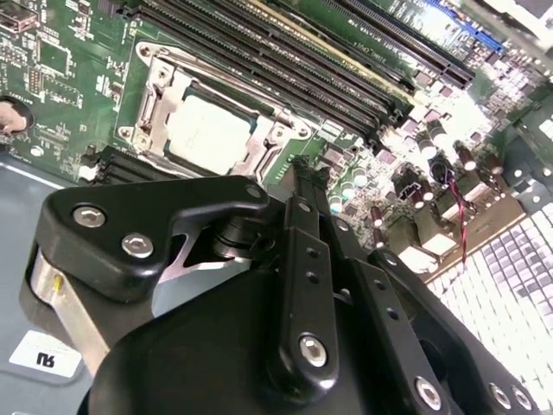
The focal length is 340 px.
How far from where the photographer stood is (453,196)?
0.681 feet

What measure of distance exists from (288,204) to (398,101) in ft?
0.320

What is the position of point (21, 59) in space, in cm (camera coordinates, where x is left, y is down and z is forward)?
(14.0, -8.1, 18.6)

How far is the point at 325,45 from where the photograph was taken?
0.538ft

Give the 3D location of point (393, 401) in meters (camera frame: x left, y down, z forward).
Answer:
(-0.022, 0.036, 0.063)

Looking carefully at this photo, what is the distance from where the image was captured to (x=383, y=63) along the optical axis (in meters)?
0.169

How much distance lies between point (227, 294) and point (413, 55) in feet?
0.459

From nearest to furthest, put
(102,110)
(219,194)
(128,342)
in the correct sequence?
(128,342) → (219,194) → (102,110)

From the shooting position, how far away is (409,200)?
222 millimetres

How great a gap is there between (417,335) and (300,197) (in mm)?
58

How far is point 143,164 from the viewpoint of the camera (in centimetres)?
22.4

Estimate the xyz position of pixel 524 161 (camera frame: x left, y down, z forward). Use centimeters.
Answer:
(-13.3, -2.4, 18.1)

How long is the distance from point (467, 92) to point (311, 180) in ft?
0.321

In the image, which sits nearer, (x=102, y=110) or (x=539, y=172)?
(x=539, y=172)

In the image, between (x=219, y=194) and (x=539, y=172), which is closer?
(x=219, y=194)

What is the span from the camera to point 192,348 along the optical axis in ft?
0.198

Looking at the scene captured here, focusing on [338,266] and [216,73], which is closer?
[338,266]

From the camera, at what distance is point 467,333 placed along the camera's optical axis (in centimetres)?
9.4

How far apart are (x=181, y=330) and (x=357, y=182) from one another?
16.5 centimetres

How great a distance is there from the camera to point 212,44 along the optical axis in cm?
16.7

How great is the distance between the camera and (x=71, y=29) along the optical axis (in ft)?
0.567

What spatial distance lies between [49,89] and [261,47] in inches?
5.04

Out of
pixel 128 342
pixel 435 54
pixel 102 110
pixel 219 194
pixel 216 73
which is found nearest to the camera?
pixel 128 342
